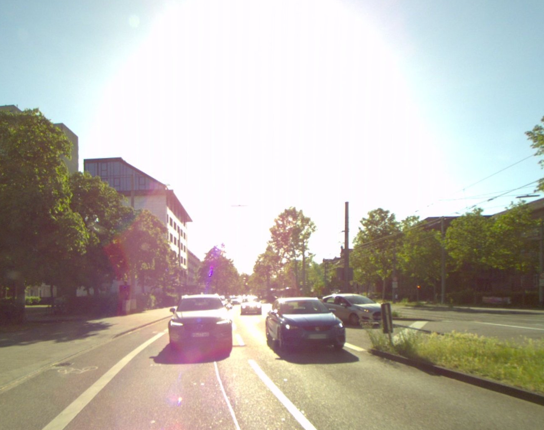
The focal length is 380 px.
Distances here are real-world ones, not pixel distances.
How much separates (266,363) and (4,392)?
5.60 m

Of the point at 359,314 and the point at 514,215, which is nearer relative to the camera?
the point at 359,314

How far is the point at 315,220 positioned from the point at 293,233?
4280 mm

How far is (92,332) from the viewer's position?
15.4 metres

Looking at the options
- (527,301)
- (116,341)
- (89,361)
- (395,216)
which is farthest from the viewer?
(395,216)

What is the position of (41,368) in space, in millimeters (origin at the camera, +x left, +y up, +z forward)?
(5744, -3676, 8064)

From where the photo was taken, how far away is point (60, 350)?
1066 cm

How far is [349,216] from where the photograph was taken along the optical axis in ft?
88.1

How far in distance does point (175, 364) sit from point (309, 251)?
37.6 meters

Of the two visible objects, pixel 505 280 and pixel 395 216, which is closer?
pixel 395 216

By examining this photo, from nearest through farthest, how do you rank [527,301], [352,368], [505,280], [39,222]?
[352,368]
[39,222]
[527,301]
[505,280]

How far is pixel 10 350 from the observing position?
10304 millimetres

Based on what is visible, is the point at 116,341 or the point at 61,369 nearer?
the point at 61,369

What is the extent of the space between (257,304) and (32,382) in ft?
80.3

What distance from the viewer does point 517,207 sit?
140 ft

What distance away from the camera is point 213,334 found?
11.1 meters

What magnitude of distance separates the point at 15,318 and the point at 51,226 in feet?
19.1

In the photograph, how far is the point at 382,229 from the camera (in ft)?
161

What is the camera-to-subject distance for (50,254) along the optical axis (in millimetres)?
19304

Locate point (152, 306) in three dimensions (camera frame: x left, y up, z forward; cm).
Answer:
(1296, -949, 3823)

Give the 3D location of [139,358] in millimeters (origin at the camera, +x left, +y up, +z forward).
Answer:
(3713, -3913, 9614)

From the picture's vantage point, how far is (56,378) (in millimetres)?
7147

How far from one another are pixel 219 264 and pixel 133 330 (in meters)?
52.2
